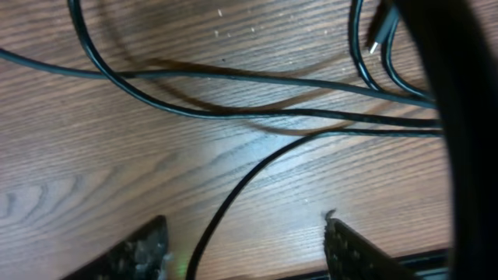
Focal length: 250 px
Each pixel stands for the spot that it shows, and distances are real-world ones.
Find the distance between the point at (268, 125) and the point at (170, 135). about 70 millimeters
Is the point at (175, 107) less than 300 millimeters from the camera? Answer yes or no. yes
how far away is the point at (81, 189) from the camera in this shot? about 203 millimeters
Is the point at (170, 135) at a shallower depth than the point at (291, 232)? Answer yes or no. yes
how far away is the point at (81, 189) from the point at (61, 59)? about 107 millimeters
